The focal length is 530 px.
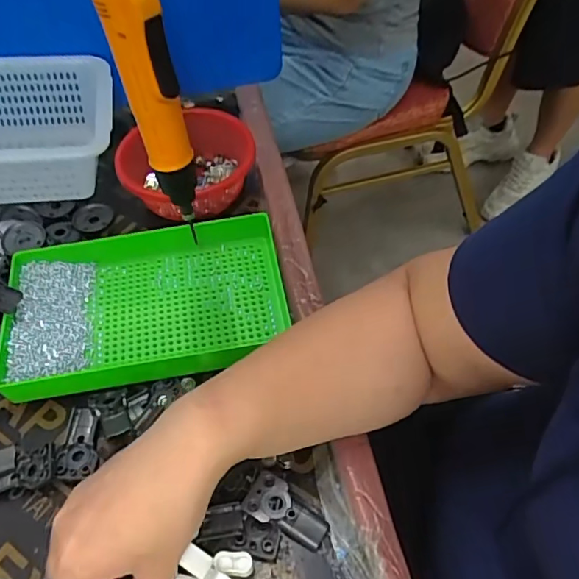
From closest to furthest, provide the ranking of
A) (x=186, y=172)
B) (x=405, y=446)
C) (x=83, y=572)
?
(x=83, y=572) → (x=186, y=172) → (x=405, y=446)

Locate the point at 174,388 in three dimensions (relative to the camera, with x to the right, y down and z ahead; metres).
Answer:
(-0.097, 0.084, 0.436)

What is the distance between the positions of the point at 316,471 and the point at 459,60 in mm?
969

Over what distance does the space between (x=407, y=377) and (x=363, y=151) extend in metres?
0.833

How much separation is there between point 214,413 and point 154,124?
202 mm

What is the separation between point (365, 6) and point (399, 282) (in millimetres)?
681

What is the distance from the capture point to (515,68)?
1142 mm

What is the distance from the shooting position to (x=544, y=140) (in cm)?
140.4

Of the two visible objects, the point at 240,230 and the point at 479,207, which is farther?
the point at 479,207

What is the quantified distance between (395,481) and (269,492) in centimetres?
16.7

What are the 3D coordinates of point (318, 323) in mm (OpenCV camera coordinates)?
(20, 25, 384)

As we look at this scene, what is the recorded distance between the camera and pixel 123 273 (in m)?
0.509

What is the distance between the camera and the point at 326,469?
0.396m

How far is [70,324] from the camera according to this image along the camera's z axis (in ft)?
1.529

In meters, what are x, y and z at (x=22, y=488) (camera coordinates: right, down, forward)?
(-0.205, 0.152, 0.387)

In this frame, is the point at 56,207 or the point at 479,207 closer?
the point at 56,207

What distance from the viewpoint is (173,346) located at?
1.507ft

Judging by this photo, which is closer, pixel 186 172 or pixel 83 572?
pixel 83 572

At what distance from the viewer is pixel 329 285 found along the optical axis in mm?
1399

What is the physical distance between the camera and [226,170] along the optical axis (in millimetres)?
596

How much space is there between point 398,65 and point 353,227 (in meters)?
0.500

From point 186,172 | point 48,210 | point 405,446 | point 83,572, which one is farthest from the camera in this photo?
point 48,210

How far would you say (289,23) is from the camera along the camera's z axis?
0.980 metres
